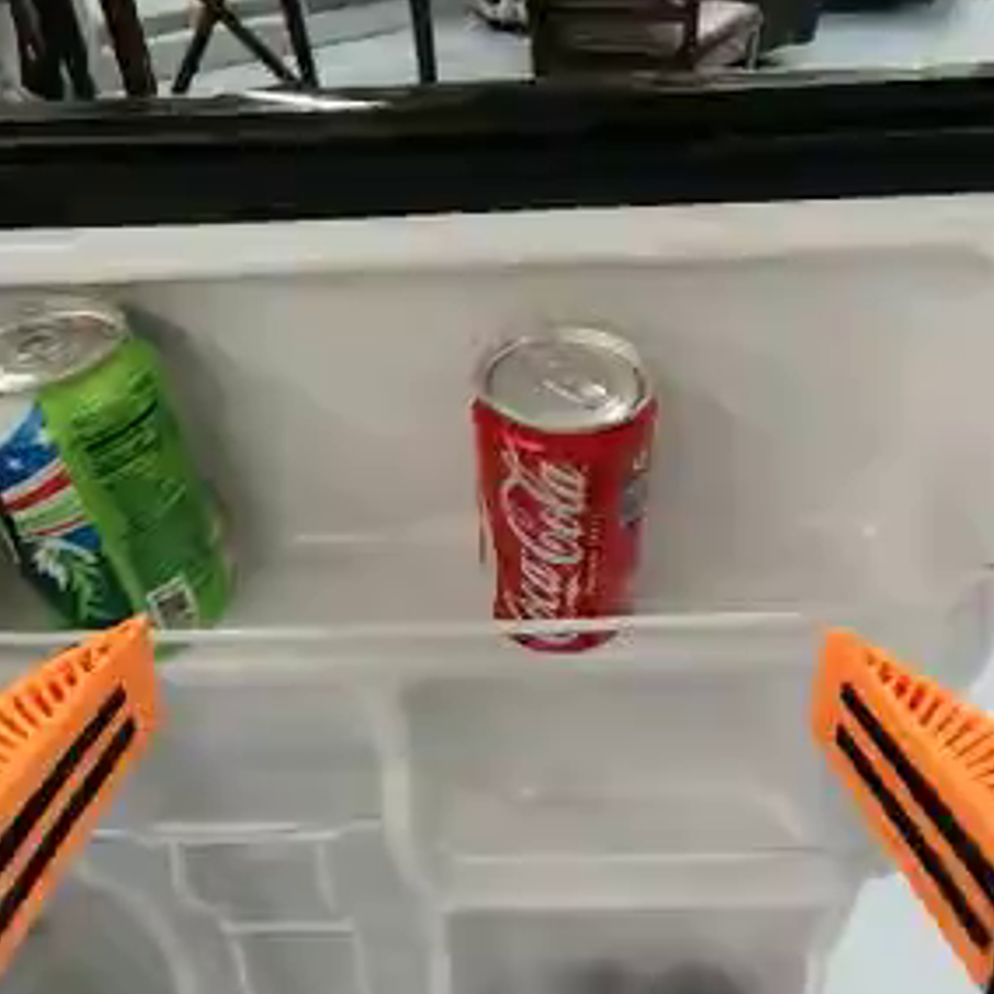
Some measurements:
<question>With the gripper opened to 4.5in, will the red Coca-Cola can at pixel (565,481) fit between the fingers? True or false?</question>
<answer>True.</answer>
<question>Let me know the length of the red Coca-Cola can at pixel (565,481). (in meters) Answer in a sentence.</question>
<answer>The length of the red Coca-Cola can at pixel (565,481) is about 0.096m.</answer>
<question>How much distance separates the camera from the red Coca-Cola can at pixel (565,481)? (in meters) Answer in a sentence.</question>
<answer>Relative to the camera, the red Coca-Cola can at pixel (565,481) sits at a depth of 0.244m.</answer>
